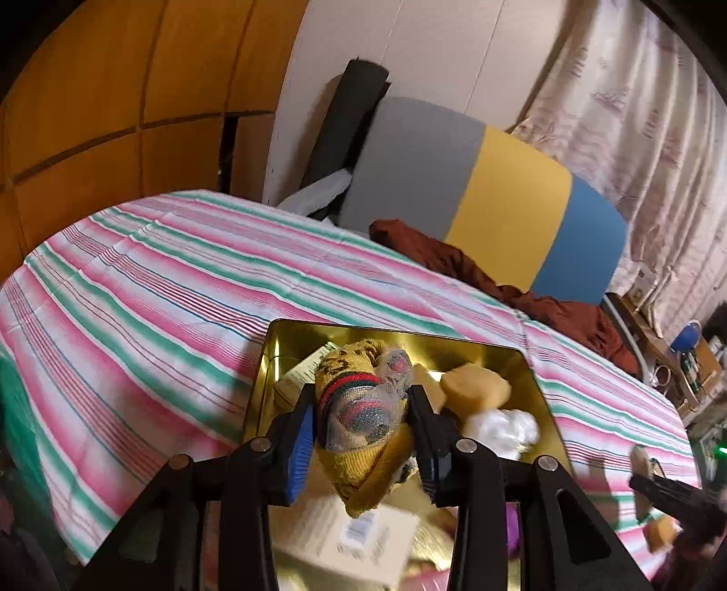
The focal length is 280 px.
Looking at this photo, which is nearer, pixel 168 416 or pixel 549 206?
pixel 168 416

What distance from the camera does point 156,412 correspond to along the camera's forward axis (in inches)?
7.17

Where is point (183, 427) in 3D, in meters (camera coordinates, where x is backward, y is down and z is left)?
(-0.185, 0.092, 0.148)

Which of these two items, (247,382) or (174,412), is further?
(247,382)

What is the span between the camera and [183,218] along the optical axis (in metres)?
0.413

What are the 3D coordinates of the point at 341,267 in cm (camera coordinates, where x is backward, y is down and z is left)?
(-40.6, -7.3, 2.9)

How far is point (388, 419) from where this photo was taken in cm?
9.4

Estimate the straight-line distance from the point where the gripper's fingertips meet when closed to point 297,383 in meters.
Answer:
0.099

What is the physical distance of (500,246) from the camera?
2.868 feet

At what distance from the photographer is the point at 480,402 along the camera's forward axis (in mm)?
227

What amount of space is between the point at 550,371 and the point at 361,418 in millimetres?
406

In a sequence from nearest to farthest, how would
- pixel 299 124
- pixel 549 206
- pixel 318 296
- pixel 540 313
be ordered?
pixel 318 296, pixel 540 313, pixel 549 206, pixel 299 124

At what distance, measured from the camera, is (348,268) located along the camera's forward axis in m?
0.408

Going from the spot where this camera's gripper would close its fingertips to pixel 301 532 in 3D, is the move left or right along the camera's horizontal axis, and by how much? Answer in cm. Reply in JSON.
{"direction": "left", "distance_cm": 3.2}

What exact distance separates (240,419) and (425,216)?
870mm

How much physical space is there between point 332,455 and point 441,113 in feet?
3.396

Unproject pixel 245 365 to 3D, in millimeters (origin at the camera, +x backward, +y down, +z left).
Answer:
(-249, 47, 111)

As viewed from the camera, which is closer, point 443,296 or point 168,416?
point 168,416

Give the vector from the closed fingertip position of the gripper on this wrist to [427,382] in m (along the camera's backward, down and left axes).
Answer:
(-0.088, 0.018, -0.054)

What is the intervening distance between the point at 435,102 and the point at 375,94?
25.2 cm

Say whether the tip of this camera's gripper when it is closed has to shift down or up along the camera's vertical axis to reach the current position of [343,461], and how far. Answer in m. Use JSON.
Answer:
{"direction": "down", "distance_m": 0.018}

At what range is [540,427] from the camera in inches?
9.03

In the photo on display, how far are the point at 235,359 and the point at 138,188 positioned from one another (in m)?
0.688

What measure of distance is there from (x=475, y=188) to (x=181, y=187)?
3.221ft

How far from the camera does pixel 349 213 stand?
37.15 inches

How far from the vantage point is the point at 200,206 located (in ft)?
1.503

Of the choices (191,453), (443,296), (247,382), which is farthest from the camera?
(443,296)
